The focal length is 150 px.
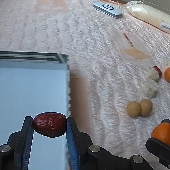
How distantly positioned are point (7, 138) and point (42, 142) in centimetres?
4.7

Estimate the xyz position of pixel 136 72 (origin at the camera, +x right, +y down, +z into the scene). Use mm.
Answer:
(109, -25, 293)

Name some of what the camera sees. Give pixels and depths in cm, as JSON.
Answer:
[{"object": "dark red jujube", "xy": [49, 124], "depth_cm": 10.5}]

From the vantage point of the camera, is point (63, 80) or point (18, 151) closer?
point (18, 151)

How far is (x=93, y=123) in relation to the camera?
203mm

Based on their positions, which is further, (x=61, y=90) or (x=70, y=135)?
(x=61, y=90)

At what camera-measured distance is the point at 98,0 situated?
20.25 inches

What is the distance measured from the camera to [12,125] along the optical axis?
16.9cm

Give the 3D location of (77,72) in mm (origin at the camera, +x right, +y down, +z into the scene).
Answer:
(-13, -22, 252)

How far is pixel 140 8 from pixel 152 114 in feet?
1.236

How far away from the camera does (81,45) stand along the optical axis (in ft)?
0.989

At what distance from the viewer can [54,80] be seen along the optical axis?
8.98 inches

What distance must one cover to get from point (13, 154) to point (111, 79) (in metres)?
0.218

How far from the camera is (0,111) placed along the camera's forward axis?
0.176 metres

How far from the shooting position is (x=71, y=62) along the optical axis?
10.38 inches

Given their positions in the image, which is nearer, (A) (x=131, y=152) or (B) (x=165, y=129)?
(B) (x=165, y=129)

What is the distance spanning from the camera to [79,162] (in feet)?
0.238

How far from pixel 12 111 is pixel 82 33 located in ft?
0.781
